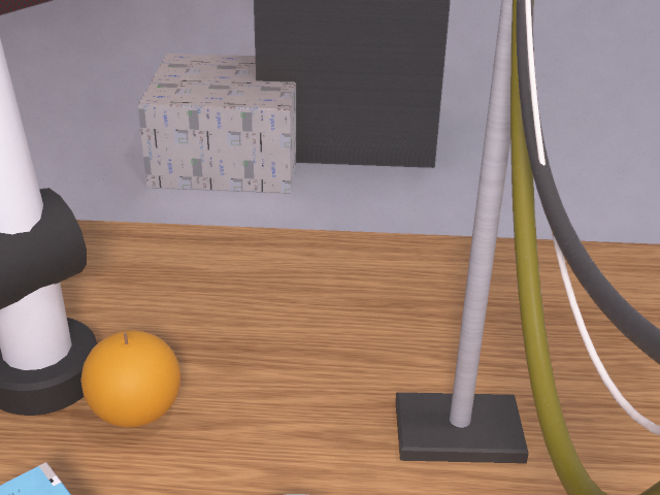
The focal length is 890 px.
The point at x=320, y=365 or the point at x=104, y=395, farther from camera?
The point at x=320, y=365.
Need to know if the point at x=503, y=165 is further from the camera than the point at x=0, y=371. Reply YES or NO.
NO.
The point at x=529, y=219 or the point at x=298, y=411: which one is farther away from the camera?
The point at x=298, y=411.
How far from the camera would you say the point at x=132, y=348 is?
0.693 meters.
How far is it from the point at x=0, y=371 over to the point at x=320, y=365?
0.269 meters.
